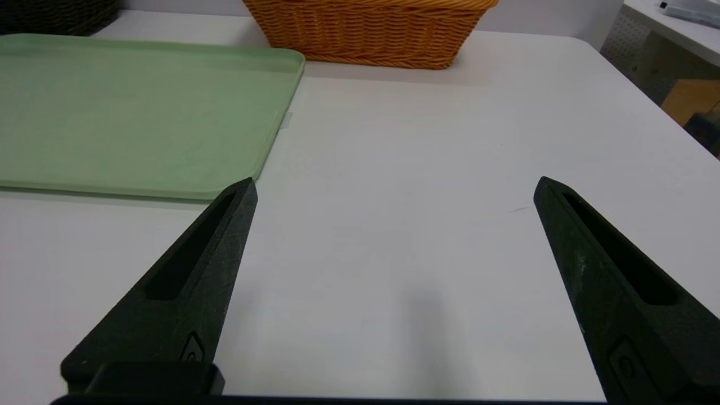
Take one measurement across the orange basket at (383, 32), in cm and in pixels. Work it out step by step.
True span: about 23.5 cm
Edge pixels: (265, 34), (468, 34)
Span in pixels = 468 - 265 = 203 px
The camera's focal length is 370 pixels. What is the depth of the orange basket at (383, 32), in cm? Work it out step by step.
Distance = focal length * true span / span in pixels = 370 * 23.5 / 203 = 42.8 cm
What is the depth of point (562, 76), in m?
0.451
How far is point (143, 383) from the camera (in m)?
0.052
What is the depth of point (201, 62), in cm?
43.2
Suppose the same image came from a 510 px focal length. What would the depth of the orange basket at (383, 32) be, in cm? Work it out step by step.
Distance = focal length * true span / span in pixels = 510 * 23.5 / 203 = 59.0 cm
